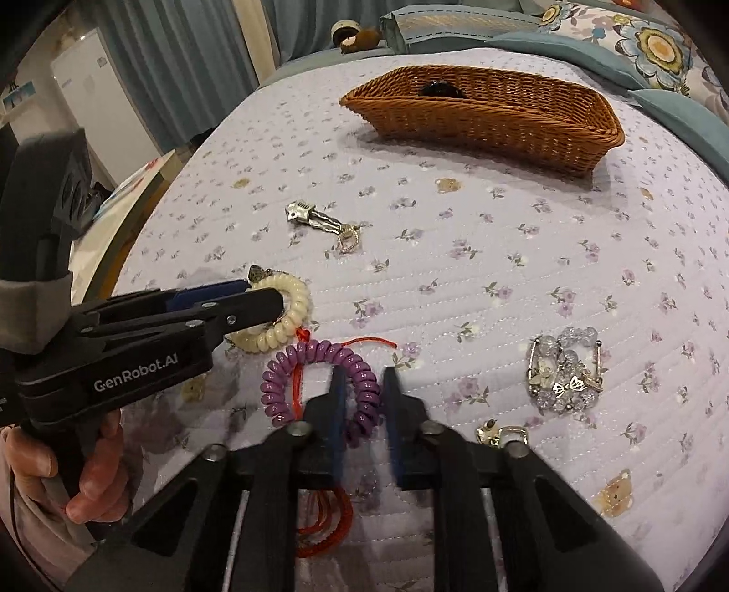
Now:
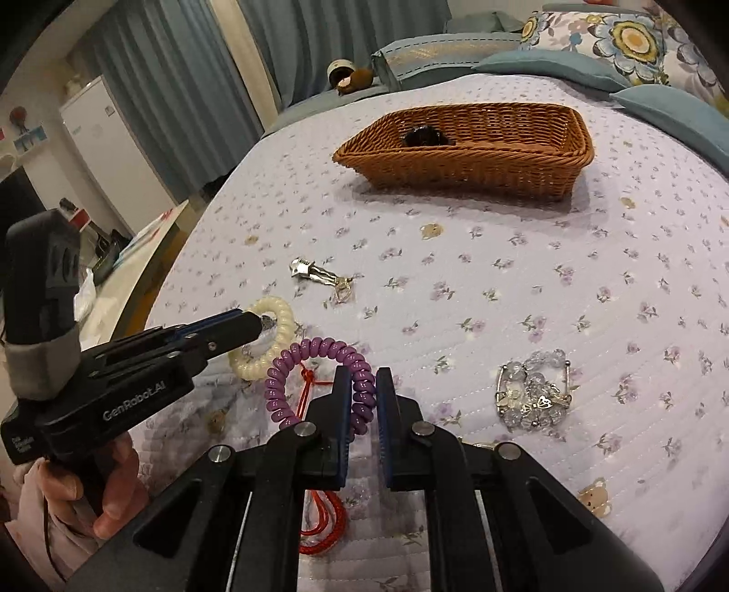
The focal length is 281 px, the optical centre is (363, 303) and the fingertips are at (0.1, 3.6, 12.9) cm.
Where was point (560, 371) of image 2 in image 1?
[590, 351]
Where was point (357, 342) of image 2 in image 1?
[366, 300]
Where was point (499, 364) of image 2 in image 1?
[529, 337]
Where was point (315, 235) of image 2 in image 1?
[315, 179]
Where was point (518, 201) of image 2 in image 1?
[538, 169]
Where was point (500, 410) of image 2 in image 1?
[532, 388]
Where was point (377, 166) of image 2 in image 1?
[390, 113]
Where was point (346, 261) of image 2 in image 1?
[351, 207]
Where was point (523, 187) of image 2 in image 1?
[546, 156]
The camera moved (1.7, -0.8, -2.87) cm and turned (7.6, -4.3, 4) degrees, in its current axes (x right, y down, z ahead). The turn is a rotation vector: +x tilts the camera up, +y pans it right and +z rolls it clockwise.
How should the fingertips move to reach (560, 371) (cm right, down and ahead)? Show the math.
Match in image 1: (590, 351)
Lens distortion: too large to triangulate
Depth by eye ≈ 12.2 cm
Right of the camera ≈ 10.8 cm
Down from the camera ≈ 3.7 cm
From the fingertips = (right, down, depth) − fingertips = (10.8, 3.7, 12.2) − (0.1, 3.6, 12.9) = (10.7, 0.1, -0.7) cm
Would the fingertips close on that exact spot? no
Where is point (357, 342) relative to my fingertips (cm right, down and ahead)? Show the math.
Match in image 1: (366, 300)
Lens distortion: small
With the camera's turn undone = (366, 300) rotated by (-7.6, 4.3, -4) degrees = (388, 337)
Parallax in x = 388 − 357 = 31 px
Pixels from centre = 388 − 363 = 25 px
Depth = (focal length × move right − pixels from centre × move ahead) ÷ parallax = (281 × 1.7 − 25 × (-2.87)) ÷ 31 = (477.7 − (-71.75)) ÷ 31 = 549.45 ÷ 31 = 17.7 cm
Right of the camera = (x − centre x) × depth ÷ focal length = (357 − 363) × 17.7 ÷ 281 = -0.4 cm
Down from the camera = (y − centre y) × depth ÷ focal length = (342 − 303) × 17.7 ÷ 281 = 2.5 cm
From the fingertips = (right, down, depth) − fingertips = (-0.4, 2.5, 17.7) − (0.1, 3.6, 12.9) = (-0.5, -1.1, 4.8) cm
Would the fingertips close on that exact spot? no
